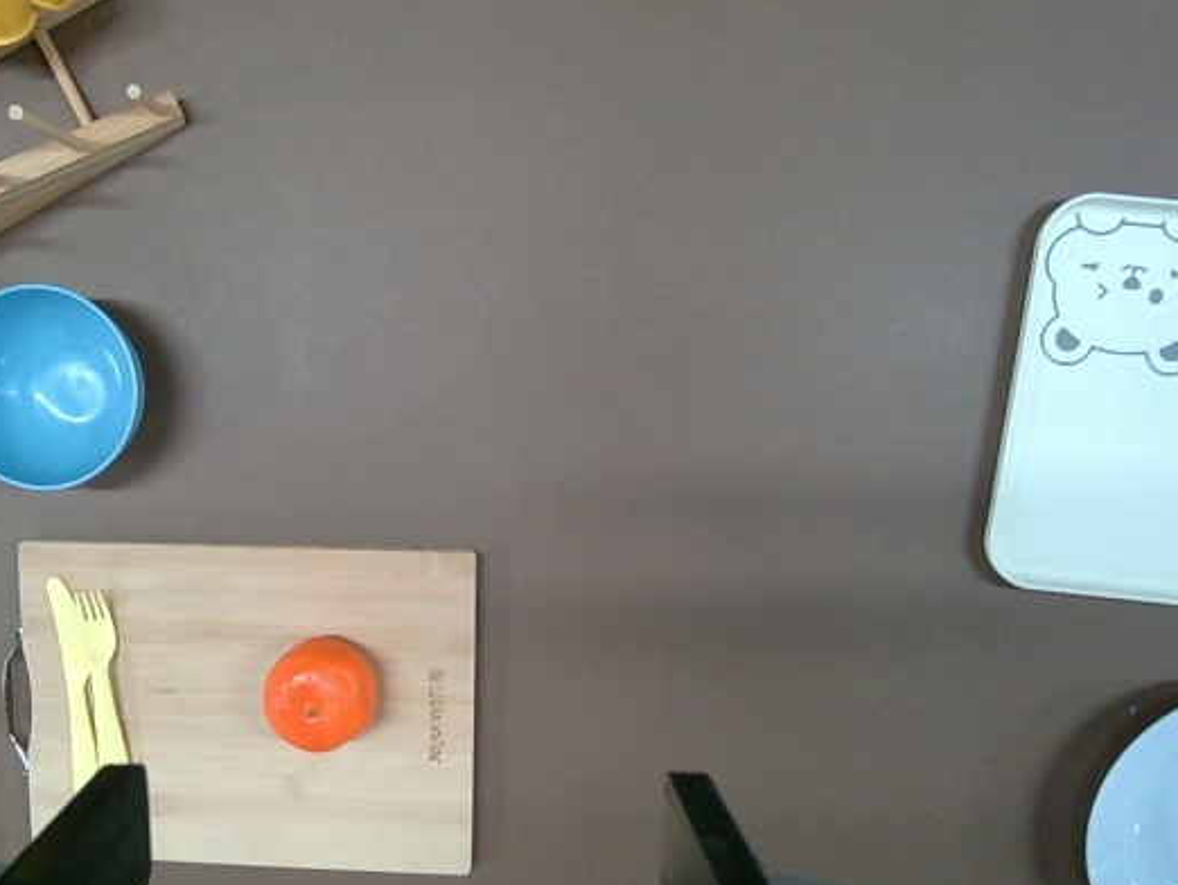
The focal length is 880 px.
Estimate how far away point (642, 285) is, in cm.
60.1
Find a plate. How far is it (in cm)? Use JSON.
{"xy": [1136, 809], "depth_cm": 59.8}
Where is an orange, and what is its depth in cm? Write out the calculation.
Position in the image: (323, 689)
Edges: (321, 637), (321, 750)
Size in pixels = 750 − 637 = 113 px
Physical size ≈ 7.4 cm
Distance from the camera = focal length × physical size / size in pixels = 880 × 7.4 / 113 = 57.6 cm
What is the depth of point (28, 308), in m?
0.59
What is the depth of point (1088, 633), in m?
0.61
